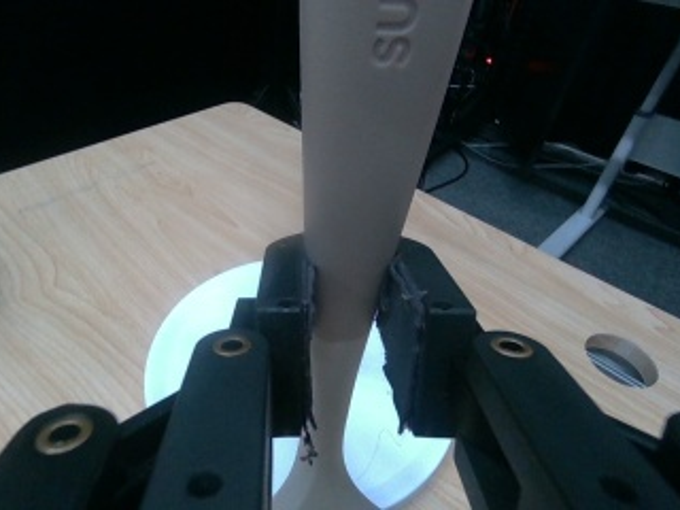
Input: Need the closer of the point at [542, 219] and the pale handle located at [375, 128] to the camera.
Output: the pale handle located at [375, 128]
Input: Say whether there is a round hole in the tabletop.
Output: Yes, there is a round hole in the tabletop on the right side.
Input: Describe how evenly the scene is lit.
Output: The lighting is uneven, with a bright tabletop and a very dark background.
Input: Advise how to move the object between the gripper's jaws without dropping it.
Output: Keep the jaws firmly closed around its narrow shaft and move it slowly and steadily.
